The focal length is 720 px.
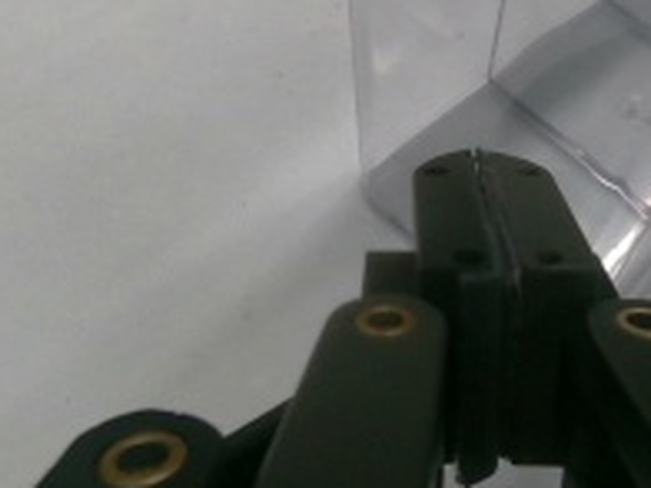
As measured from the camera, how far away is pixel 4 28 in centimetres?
18.2

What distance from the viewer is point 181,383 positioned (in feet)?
0.442

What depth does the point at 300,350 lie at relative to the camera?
0.136m

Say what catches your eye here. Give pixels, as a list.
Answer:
- clear box (649, 41)

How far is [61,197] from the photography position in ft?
0.515

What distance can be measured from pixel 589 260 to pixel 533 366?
1.5 cm

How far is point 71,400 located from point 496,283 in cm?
8.6

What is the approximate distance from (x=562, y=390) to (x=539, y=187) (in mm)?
33

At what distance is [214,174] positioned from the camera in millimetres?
157

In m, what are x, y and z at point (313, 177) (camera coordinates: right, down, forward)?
(-0.002, -0.014, 0.155)

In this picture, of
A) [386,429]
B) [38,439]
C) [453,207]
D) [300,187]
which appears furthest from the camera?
[300,187]

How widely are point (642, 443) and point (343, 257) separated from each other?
3.48 inches

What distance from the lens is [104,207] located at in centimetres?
15.5

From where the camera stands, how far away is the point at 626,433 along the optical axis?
6.6 centimetres

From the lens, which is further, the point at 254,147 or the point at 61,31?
the point at 61,31

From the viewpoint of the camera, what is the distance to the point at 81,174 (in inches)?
6.28

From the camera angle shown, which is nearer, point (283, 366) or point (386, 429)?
point (386, 429)

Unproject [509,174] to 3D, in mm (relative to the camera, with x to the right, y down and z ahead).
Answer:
(29, -11, 110)
